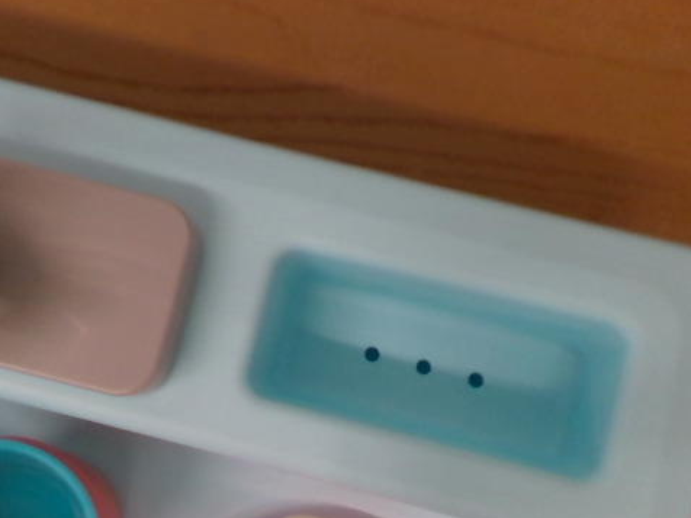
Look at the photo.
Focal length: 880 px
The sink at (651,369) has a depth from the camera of 9.0 in.
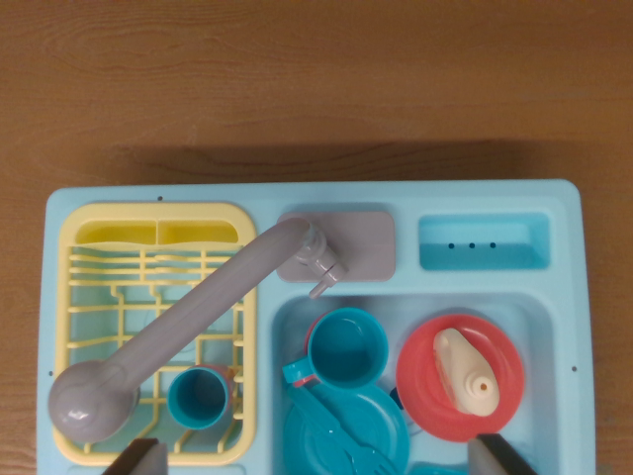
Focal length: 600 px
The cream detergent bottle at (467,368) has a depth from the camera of 15.6 in.
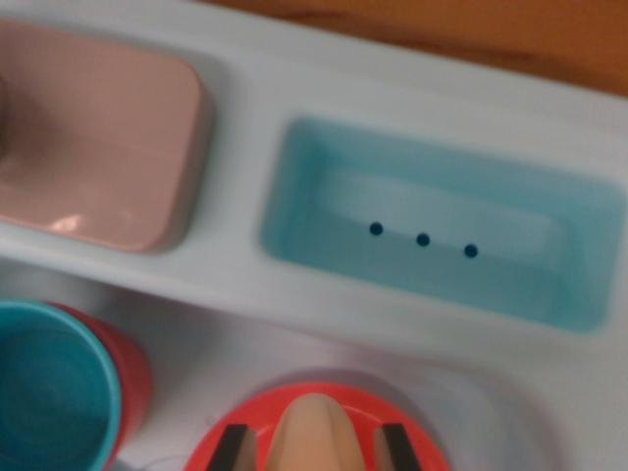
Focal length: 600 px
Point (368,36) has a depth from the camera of 10.6 in.
